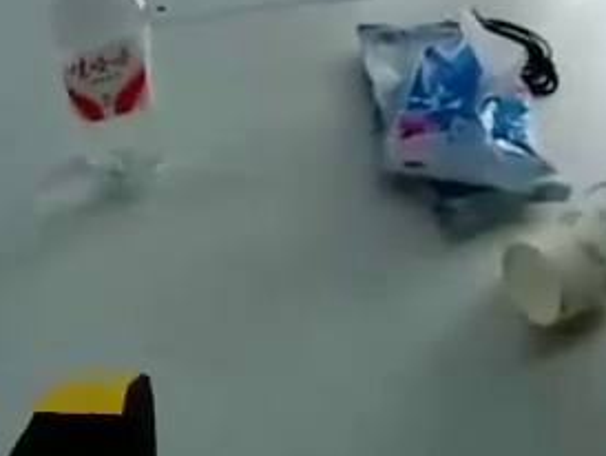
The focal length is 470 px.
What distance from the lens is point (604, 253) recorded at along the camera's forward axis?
213 mm

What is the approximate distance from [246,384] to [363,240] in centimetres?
11.3

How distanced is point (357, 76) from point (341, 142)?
78mm

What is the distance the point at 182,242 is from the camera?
11.33 inches

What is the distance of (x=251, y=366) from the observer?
246 mm

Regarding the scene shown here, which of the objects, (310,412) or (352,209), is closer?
(310,412)

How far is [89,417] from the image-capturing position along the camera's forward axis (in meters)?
0.09

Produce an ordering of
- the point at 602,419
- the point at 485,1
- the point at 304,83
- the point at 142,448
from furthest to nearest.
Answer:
the point at 485,1, the point at 304,83, the point at 602,419, the point at 142,448

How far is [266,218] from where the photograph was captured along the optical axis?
0.975 feet

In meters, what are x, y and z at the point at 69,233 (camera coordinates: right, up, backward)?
(-0.160, -0.009, -0.291)

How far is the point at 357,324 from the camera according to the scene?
0.845ft

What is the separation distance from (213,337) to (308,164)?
13.4 centimetres

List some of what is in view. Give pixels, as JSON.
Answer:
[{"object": "red-labelled water bottle", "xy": [100, 49]}]

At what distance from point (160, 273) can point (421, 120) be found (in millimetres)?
193

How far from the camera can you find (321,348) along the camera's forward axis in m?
0.25

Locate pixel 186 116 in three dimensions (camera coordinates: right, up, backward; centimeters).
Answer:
(-9.2, 8.1, -34.7)

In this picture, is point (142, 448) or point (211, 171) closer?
point (142, 448)

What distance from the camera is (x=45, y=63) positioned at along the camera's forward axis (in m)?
0.39
